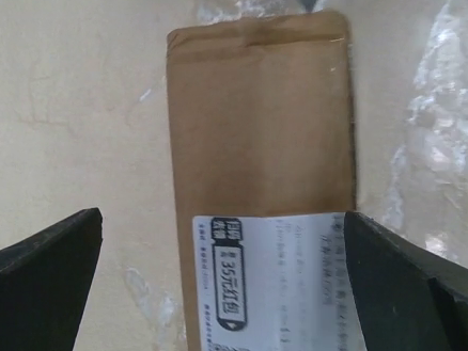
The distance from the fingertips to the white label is 4.5 cm.
